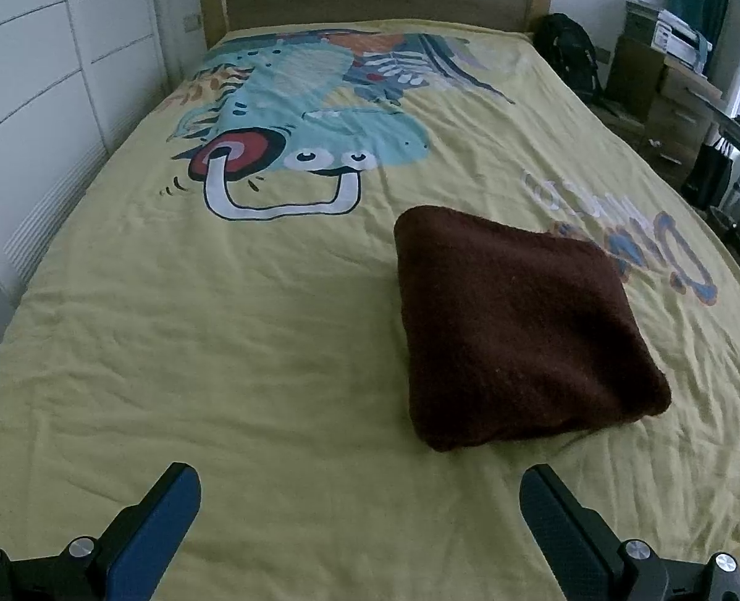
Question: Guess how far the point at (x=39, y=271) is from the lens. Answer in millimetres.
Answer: Maybe 470 mm.

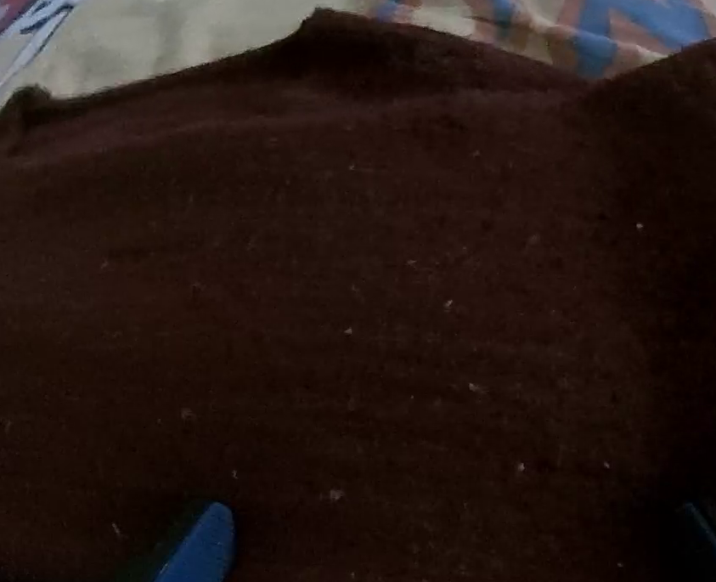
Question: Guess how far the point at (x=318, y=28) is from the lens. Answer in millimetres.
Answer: Maybe 184 mm.

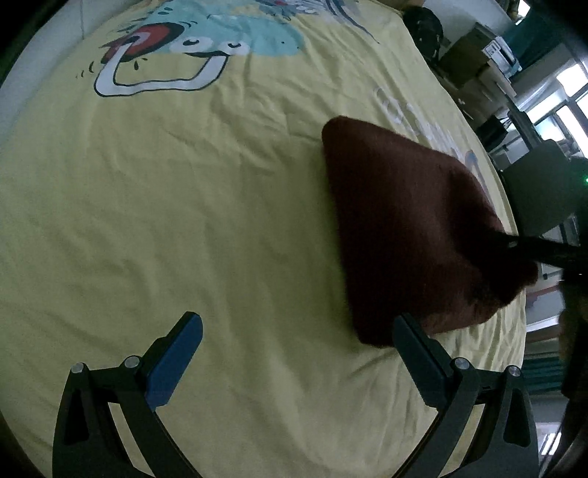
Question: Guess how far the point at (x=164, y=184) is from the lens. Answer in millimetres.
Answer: Maybe 187 mm.

